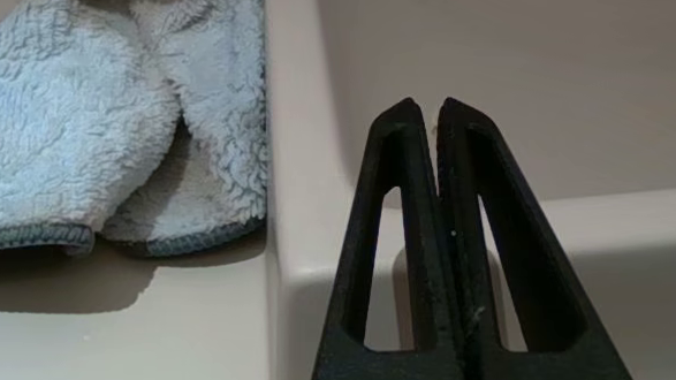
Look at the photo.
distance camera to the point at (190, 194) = 22 cm.
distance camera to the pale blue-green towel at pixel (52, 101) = 20 cm.
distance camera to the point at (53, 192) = 19 cm.
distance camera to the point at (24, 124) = 20 cm.
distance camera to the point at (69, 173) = 19 cm.
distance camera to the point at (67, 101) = 20 cm.
